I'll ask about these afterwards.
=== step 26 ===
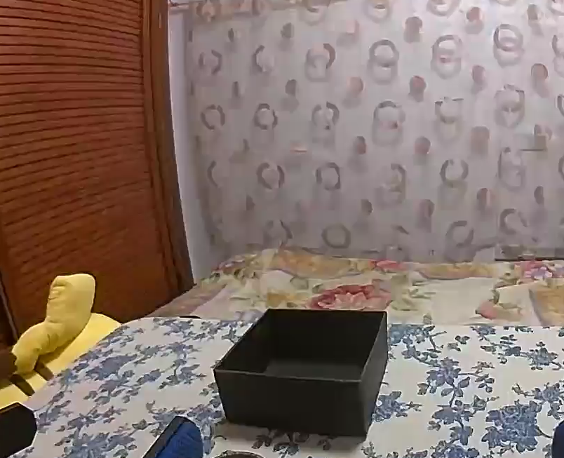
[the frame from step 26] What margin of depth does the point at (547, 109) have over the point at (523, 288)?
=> 2.1 feet farther.
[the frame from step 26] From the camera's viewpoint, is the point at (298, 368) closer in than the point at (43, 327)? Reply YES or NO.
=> YES
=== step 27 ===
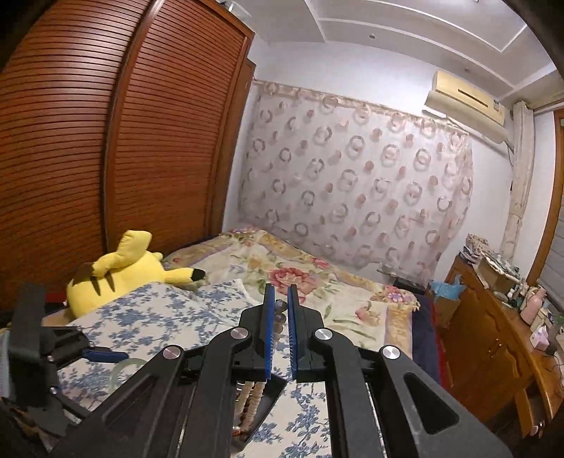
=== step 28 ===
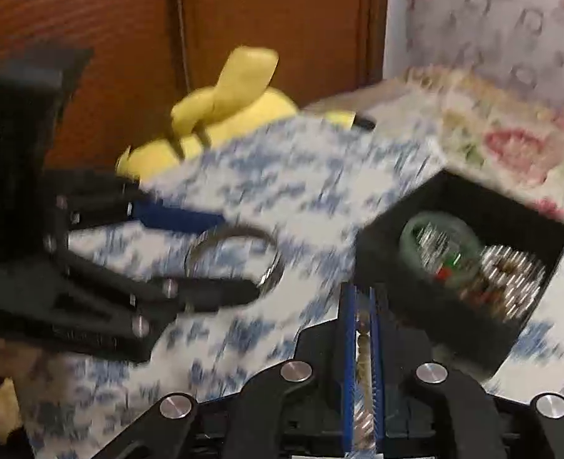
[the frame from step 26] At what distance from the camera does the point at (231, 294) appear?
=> I'd estimate 4.5 feet.
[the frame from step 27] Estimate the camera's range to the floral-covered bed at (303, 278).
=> Looks like 4.0 feet.
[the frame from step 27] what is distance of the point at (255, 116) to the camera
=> Maybe 6.7 feet.
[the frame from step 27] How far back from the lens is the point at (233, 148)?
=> 6.6 feet or so.
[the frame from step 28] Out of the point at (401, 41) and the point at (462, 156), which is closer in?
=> That's the point at (462, 156).
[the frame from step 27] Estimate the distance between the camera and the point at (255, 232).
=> Close to 4.9 feet.
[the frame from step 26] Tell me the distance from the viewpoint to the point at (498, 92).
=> About 6.2 feet from the camera.
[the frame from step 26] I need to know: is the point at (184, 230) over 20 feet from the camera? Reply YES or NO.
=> NO
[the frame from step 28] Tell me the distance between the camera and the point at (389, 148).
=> Maybe 1.5 feet.
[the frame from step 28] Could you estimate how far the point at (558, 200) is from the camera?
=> The depth is 2.5 feet.
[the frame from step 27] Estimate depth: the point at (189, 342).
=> Somewhere near 1.2 feet.
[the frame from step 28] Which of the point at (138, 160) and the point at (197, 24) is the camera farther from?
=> The point at (197, 24), I'd say.
